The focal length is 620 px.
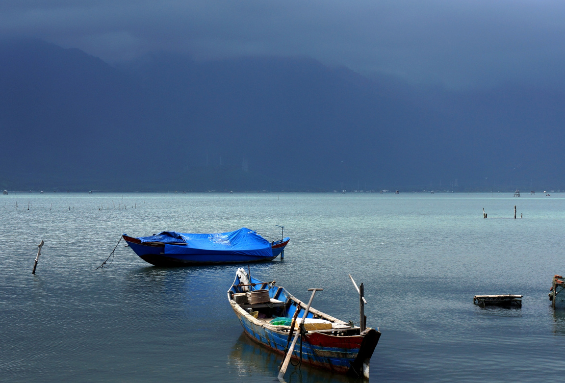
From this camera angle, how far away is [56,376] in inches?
864

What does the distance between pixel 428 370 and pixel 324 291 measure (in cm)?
1853

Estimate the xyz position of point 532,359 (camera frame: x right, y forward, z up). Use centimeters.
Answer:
(961, 2326, -645)

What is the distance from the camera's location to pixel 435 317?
31280 millimetres

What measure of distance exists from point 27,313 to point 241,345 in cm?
1390

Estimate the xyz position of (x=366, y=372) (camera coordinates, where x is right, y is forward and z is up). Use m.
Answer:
(2.80, 20.33, -6.04)

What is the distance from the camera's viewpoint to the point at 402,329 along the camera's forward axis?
94.4 feet

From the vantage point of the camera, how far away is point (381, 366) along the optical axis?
22.7 metres

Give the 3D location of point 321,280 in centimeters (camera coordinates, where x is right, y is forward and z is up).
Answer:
(294, 4581, -662)

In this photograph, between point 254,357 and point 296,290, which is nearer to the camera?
point 254,357

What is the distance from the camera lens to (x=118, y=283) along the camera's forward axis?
1768 inches

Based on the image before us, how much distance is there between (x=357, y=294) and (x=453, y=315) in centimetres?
828

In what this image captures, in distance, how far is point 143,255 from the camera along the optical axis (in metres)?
54.6

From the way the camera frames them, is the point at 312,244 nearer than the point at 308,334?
No

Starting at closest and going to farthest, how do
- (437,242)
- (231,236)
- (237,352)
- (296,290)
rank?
1. (237,352)
2. (296,290)
3. (231,236)
4. (437,242)

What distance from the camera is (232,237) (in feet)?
197

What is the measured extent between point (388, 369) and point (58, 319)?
1784 cm

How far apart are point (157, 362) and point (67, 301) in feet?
52.0

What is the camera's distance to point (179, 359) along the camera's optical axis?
2411 centimetres

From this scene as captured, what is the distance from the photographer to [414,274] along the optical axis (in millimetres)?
48114

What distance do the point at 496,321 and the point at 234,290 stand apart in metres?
13.4

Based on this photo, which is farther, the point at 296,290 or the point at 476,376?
the point at 296,290

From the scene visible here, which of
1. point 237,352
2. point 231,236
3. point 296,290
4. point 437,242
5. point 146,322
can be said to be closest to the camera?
point 237,352
